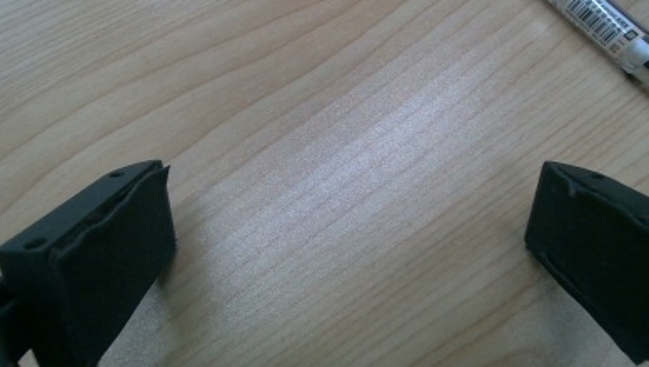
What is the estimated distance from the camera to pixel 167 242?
88 millimetres

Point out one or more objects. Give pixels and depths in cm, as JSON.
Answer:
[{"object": "pen", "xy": [613, 25], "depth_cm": 11.5}]

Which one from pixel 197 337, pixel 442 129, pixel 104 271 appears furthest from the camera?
pixel 442 129

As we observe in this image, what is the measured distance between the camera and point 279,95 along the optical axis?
0.115 m

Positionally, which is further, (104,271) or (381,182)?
(381,182)

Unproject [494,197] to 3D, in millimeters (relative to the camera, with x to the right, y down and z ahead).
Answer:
(49, 4, 103)

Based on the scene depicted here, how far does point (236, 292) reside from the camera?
0.093 m

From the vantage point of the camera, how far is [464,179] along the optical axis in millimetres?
105

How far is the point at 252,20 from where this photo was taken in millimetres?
126

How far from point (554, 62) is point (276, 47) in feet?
0.309

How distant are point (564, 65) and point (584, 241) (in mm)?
76

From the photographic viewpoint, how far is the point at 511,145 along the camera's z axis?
109 mm

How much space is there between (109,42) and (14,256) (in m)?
0.095

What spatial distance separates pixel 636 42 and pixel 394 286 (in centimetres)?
10.9

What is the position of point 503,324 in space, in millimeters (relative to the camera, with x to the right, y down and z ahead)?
(45, 35, 90)

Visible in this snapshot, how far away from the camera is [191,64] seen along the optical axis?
0.119m

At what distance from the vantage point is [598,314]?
69 millimetres

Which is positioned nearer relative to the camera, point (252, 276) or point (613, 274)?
point (613, 274)
